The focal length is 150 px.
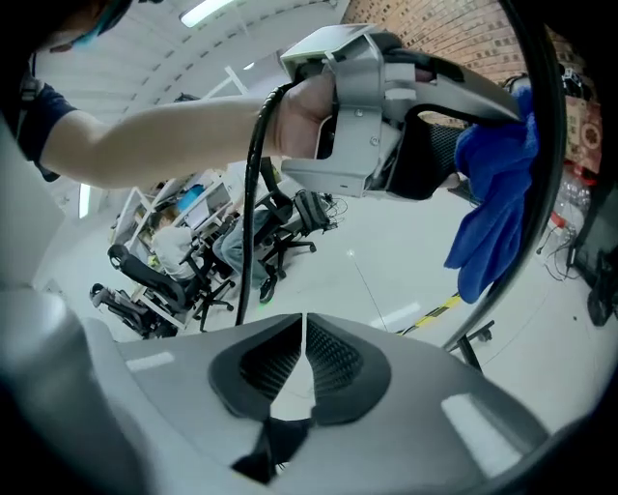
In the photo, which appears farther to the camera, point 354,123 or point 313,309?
point 313,309

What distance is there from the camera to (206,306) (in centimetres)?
139.7

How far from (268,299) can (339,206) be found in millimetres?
1341

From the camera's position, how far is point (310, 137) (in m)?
0.125

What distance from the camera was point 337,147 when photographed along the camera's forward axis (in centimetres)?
11.3

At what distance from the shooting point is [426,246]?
0.775 meters

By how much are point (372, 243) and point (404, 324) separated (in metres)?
0.631

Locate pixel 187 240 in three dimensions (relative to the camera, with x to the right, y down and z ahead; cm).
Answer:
(-109.6, -5.7, 118.2)

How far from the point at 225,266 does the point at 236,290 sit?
1.759ft

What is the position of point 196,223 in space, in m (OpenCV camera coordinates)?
(-1.349, -0.283, 1.605)

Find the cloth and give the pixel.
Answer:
[493, 208]

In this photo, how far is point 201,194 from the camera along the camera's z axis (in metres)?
1.596

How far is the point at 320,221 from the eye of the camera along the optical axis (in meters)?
1.550

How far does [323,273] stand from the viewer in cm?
108.2

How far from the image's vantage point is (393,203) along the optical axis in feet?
4.172

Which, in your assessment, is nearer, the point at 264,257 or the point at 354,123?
the point at 354,123

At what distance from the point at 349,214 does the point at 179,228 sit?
172.0 cm

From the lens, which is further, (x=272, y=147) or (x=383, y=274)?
(x=383, y=274)
